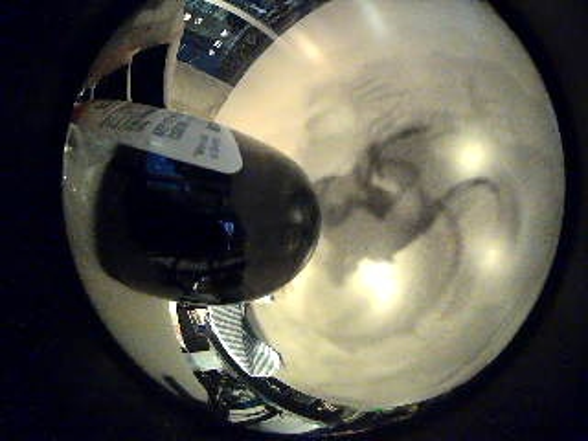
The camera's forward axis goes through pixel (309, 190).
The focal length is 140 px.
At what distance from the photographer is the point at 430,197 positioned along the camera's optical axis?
0.247ft

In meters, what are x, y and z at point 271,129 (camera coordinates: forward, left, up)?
(0.202, 0.068, 0.086)

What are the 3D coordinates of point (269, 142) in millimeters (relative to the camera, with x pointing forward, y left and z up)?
(196, 68, 63)

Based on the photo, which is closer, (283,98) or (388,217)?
(388,217)

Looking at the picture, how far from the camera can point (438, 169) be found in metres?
0.074

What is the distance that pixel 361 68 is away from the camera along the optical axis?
0.125 meters

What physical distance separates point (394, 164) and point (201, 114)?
1731mm

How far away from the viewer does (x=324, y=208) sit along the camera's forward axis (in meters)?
0.122

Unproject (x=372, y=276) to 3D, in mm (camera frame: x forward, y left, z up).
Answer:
(86, -43, -69)

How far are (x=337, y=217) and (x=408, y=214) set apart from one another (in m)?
0.056

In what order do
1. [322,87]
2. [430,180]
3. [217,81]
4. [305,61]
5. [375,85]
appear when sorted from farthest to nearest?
1. [217,81]
2. [305,61]
3. [322,87]
4. [375,85]
5. [430,180]

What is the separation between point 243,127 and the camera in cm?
27.7

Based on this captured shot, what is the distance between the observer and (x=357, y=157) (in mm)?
113

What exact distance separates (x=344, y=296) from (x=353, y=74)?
22.7 cm

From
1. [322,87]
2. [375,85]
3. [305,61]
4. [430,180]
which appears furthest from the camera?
[305,61]

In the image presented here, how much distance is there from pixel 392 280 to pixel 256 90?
42.9 cm

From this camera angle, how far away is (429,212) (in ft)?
0.244

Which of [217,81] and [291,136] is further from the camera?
[217,81]

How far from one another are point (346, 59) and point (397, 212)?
0.638ft

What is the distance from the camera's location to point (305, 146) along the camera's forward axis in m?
0.150

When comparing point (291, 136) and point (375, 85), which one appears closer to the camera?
point (375, 85)

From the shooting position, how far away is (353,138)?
11.8cm

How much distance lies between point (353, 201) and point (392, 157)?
4.6cm
